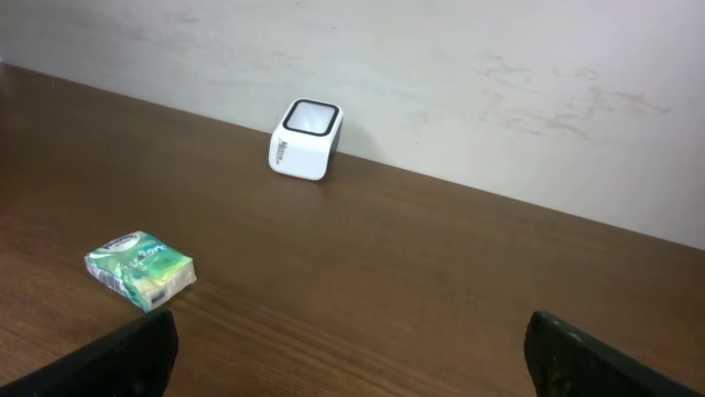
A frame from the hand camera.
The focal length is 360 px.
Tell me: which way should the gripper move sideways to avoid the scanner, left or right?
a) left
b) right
b)
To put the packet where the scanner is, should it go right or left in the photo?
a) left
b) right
b)
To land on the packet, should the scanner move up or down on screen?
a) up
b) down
b)
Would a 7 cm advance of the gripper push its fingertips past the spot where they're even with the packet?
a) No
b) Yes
a)
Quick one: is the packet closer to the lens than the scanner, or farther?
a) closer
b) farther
a)
